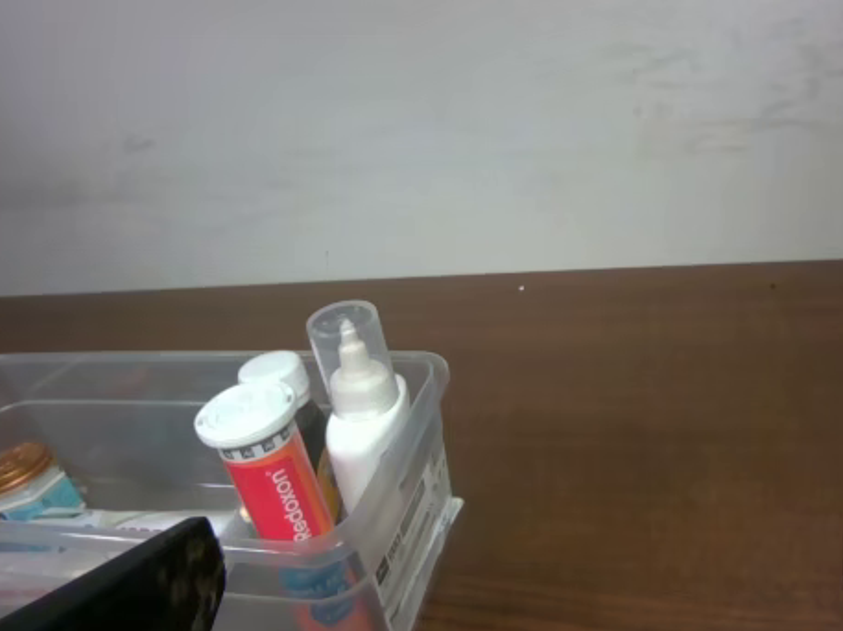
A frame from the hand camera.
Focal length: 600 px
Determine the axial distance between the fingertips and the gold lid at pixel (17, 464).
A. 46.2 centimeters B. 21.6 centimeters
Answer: B
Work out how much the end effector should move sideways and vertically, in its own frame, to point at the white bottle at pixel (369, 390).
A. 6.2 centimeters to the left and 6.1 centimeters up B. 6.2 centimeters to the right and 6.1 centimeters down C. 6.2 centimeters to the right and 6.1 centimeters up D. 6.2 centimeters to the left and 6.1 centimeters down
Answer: D
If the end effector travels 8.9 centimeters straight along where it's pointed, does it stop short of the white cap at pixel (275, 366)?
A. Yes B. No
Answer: A
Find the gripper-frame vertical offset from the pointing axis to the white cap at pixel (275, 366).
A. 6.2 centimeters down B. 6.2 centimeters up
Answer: A
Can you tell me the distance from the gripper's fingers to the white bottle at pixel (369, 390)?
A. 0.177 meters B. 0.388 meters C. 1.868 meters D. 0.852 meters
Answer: A
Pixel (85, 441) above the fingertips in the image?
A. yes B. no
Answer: A
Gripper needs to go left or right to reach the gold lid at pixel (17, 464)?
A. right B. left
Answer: B
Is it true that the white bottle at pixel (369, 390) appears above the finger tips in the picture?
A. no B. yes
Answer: B
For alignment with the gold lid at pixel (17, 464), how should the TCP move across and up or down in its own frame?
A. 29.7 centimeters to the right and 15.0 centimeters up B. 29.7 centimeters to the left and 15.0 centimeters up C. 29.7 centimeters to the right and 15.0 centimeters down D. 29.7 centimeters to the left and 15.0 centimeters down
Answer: D
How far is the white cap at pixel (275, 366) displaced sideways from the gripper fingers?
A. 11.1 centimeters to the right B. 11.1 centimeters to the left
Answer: B
